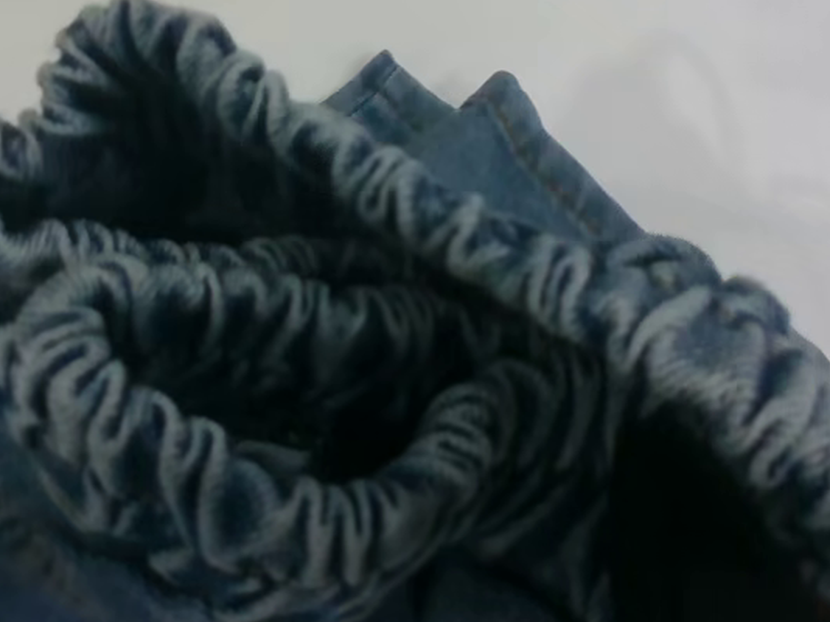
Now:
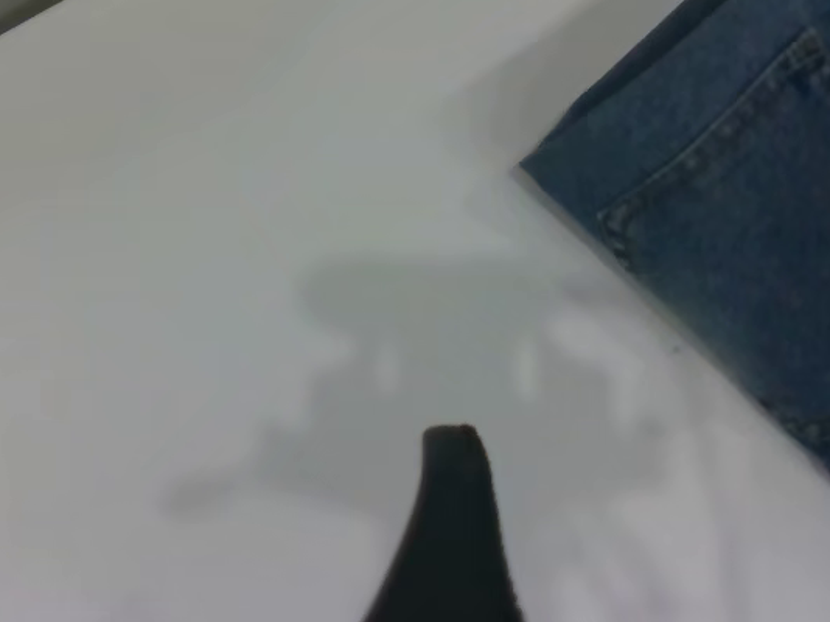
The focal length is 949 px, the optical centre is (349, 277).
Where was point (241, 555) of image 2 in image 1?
out of view
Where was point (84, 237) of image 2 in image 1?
out of view
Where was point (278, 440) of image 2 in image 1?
out of view
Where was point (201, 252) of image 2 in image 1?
out of view
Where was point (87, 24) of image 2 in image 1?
out of view
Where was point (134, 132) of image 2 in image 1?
out of view
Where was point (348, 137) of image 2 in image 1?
out of view
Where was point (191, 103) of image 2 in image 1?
out of view
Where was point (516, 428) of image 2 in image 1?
out of view
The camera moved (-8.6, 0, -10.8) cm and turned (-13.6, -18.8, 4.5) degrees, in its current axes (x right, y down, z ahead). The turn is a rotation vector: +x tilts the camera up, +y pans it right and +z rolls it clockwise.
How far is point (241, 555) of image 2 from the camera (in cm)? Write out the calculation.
In image 1: out of view, so can't triangulate
Depth ≈ 36.2 cm
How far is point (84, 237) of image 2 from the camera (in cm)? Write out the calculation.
In image 1: out of view, so can't triangulate
Depth ≈ 39.2 cm
